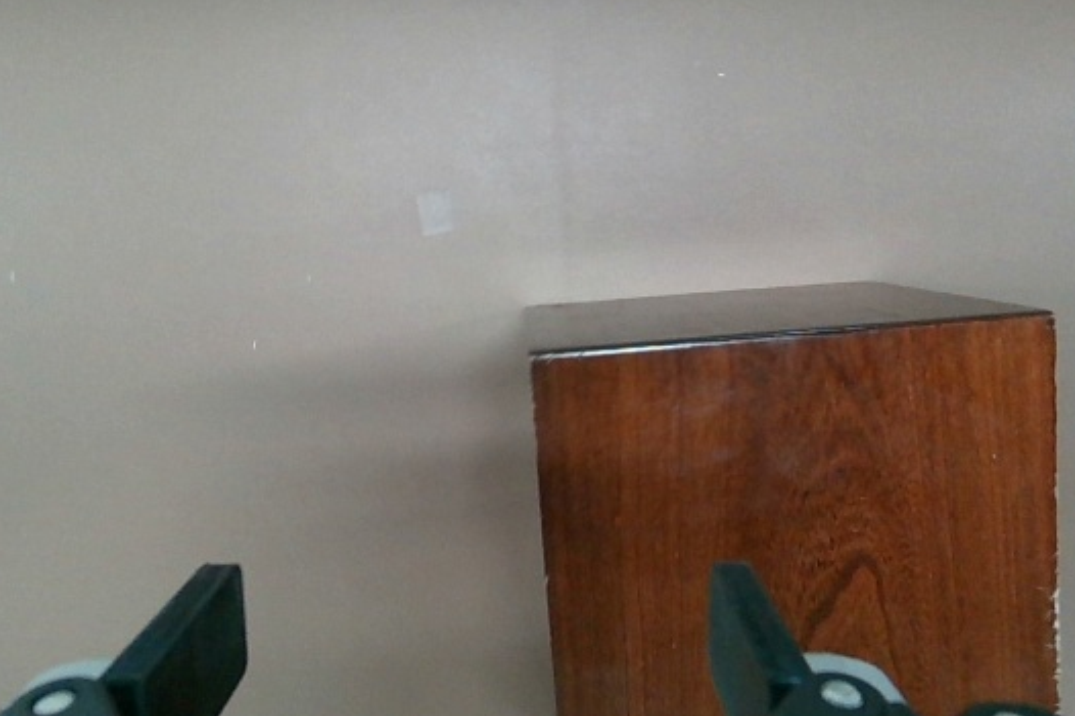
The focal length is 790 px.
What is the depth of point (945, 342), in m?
0.379
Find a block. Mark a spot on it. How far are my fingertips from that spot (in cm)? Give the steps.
Where the fingertips would meet: at (473, 597), depth ≈ 16.4 cm
Block: at (851, 440), depth ≈ 38.2 cm
Forward = object depth - fingertip depth = 38.2 - 16.4 = 21.8 cm
Right of the fingertips ≈ 16.9 cm
Down from the fingertips ≈ 0.7 cm
Straight-line distance = √(forward² + right² + down²) = √(21.8² + 16.9² + 0.7²) = 27.6 cm
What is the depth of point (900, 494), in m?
0.386
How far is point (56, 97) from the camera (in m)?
0.569
